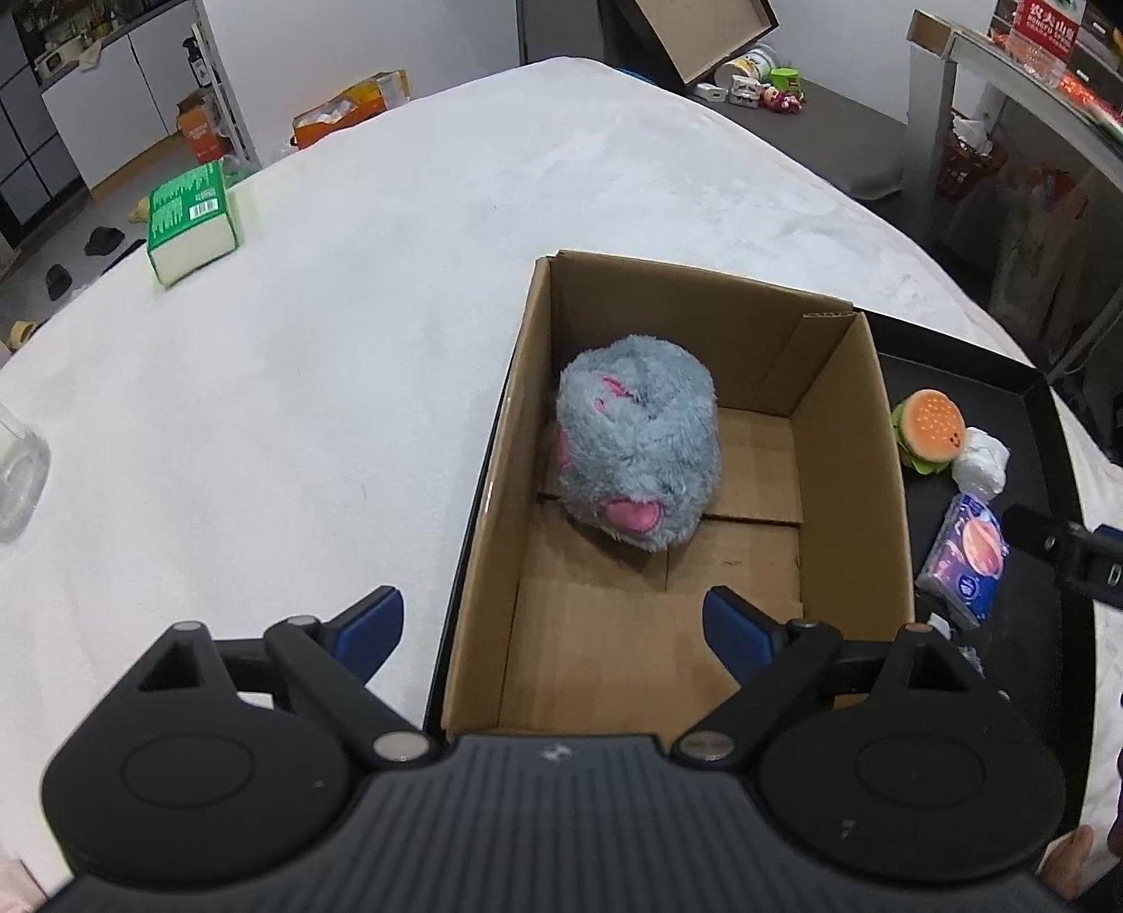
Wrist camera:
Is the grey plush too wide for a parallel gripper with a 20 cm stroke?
no

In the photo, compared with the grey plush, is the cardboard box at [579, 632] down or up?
down

